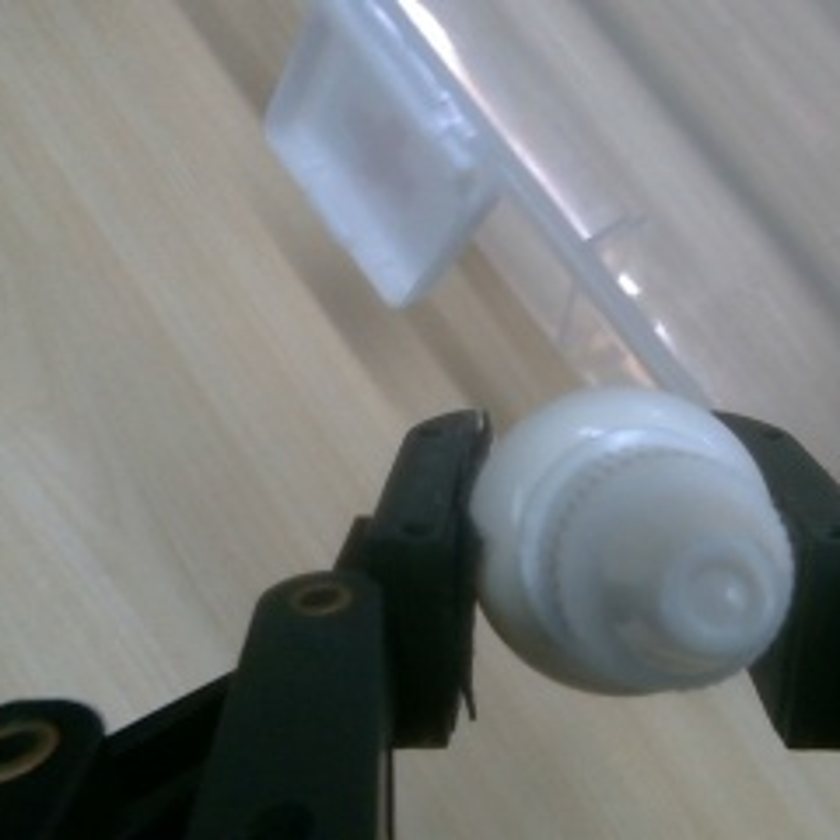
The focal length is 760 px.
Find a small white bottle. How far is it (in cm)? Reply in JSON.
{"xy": [638, 568], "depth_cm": 6.6}
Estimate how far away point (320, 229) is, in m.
0.267
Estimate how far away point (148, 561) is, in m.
0.250
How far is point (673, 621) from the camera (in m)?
0.064
